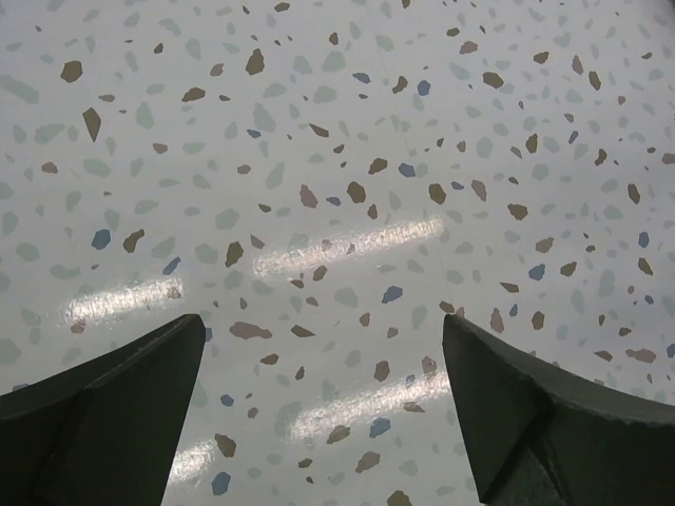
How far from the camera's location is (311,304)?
1.048ft

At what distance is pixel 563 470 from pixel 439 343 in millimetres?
269

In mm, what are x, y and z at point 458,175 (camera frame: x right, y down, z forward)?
(100, -71, 360)

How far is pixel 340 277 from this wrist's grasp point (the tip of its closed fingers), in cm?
17.9

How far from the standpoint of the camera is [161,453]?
113 mm

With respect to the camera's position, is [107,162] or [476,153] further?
[476,153]

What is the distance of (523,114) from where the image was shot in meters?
0.383

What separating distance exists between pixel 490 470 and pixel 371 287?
0.758 ft

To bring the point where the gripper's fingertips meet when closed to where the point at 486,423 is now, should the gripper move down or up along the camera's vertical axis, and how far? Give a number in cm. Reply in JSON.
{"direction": "down", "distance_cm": 1.8}

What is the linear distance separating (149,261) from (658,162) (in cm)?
47.7

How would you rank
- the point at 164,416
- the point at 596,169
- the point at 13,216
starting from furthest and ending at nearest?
the point at 596,169 → the point at 13,216 → the point at 164,416

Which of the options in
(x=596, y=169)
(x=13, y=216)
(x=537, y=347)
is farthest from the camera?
(x=596, y=169)

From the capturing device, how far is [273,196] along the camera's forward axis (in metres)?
0.327

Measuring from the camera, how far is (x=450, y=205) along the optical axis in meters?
0.354

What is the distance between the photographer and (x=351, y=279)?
32.8 cm

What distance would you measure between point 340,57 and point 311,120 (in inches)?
2.61

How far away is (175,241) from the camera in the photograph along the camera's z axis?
308 millimetres

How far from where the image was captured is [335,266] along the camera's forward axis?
1.075ft

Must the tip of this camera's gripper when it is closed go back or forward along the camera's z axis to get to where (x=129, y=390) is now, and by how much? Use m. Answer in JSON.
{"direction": "back", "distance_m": 0.053}

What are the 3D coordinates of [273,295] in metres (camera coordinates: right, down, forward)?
(-0.054, 0.030, 0.315)

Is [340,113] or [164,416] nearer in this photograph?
[164,416]

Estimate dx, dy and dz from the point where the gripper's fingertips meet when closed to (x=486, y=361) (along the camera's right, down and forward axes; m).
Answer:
(0.044, 0.002, -0.044)

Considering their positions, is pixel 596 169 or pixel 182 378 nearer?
pixel 182 378

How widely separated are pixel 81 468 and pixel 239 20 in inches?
14.24

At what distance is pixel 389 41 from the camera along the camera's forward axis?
14.52 inches

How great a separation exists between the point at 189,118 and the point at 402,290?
0.219m

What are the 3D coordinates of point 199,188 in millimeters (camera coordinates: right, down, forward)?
(-112, -53, 318)
